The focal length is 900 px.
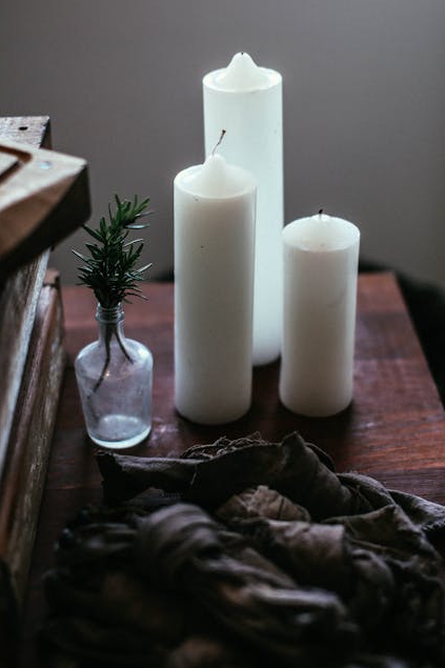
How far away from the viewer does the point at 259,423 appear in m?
0.84

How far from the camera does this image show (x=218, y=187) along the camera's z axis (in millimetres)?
736

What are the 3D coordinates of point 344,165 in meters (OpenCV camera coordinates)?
(0.18, -0.25, 1.32)

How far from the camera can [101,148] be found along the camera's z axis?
1294mm

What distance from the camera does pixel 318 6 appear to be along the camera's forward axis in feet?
3.97

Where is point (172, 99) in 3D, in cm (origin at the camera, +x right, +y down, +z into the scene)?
(-7, -33, 127)

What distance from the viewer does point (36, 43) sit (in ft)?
4.02

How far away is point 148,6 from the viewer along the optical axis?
3.96 ft

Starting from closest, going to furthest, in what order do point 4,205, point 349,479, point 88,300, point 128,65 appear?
point 4,205
point 349,479
point 88,300
point 128,65

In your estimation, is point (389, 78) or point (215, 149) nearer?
point (215, 149)

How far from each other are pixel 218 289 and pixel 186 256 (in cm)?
4

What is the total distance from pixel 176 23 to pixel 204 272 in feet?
1.95

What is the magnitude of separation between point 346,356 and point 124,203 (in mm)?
245

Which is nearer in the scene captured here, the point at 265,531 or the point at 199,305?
the point at 265,531

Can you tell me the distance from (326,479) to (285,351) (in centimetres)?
18

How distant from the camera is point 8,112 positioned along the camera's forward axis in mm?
1265

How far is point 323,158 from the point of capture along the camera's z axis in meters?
1.32

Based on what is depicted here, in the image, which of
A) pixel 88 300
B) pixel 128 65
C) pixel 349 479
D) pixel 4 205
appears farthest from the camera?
pixel 128 65

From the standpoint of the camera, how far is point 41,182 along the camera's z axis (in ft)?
1.93

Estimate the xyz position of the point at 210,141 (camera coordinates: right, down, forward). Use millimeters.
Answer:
(-11, -176, 817)

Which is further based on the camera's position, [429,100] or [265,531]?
[429,100]

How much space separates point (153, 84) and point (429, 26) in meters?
0.39

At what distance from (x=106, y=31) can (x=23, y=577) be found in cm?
82
